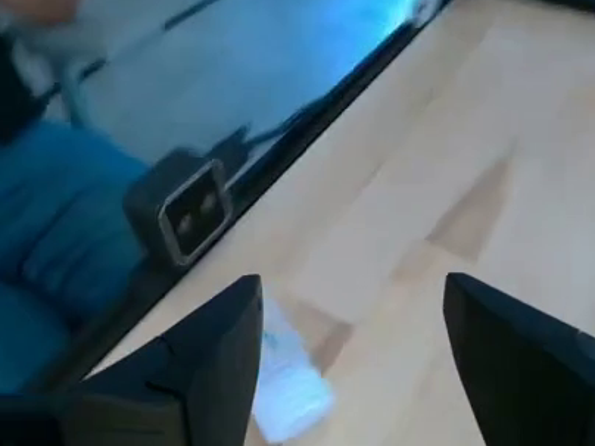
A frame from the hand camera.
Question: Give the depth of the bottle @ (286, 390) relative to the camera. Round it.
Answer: 20 centimeters

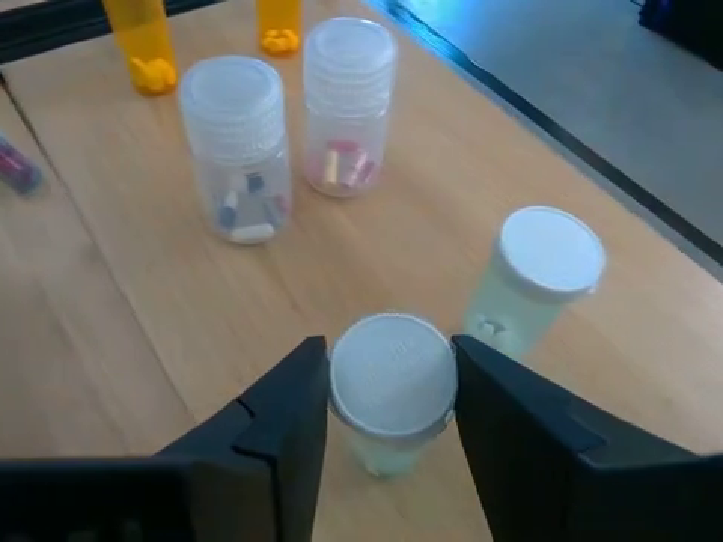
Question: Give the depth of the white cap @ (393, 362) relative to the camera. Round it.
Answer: 10 centimeters

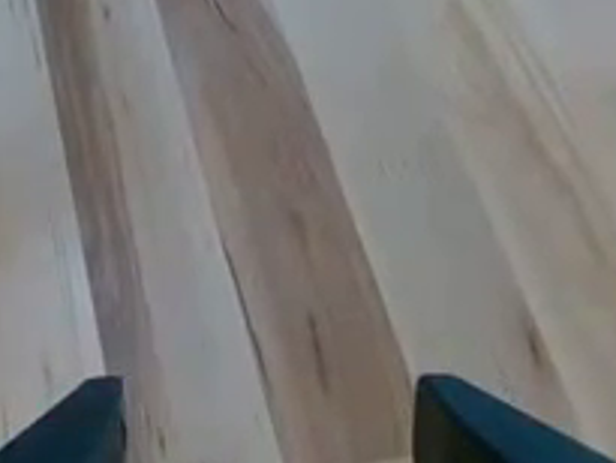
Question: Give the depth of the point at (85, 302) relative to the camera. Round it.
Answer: 30 centimeters

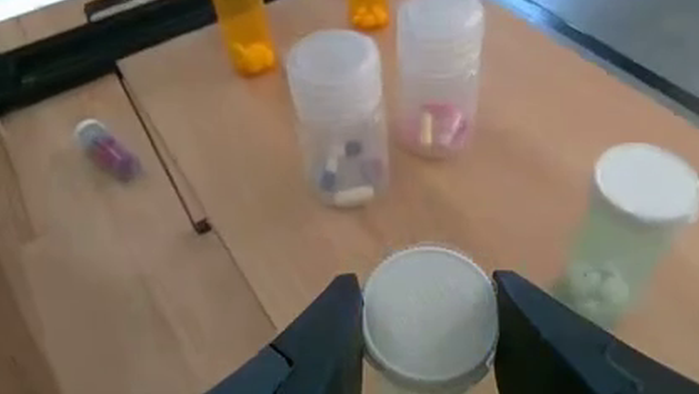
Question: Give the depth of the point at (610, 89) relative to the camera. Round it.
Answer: 25 centimeters

